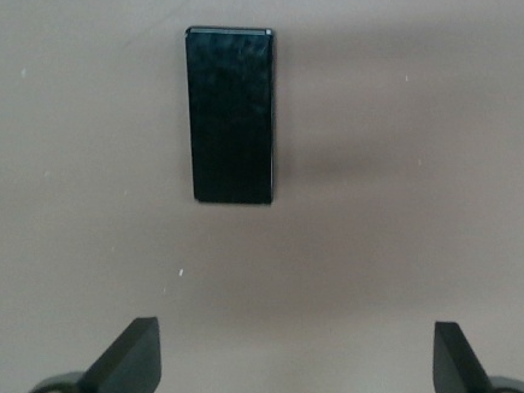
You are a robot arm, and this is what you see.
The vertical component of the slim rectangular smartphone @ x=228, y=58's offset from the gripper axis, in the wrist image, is 11.8 cm up.
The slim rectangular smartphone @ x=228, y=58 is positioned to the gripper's left.
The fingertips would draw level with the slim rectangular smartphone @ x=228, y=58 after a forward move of 23.2 cm.
